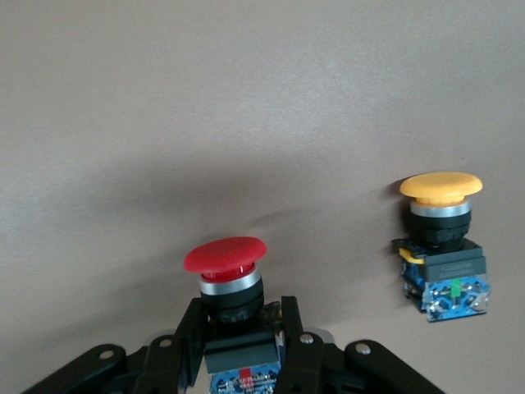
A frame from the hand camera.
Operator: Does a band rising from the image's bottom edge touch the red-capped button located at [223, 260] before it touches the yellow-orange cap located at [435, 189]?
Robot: yes
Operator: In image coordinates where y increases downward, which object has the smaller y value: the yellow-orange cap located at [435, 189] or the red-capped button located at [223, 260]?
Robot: the yellow-orange cap
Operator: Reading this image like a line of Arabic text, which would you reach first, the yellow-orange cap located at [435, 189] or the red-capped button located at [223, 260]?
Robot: the yellow-orange cap
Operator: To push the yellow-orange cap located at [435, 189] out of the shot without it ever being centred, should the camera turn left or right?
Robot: left
